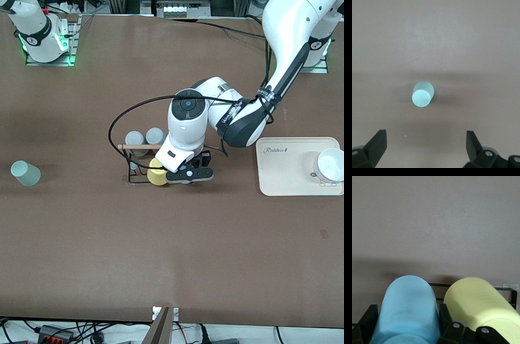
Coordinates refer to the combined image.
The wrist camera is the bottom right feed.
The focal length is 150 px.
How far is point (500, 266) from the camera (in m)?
0.288
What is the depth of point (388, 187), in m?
0.276
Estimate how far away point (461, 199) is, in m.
0.280
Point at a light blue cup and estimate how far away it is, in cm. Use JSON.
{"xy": [408, 313], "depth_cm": 12.3}
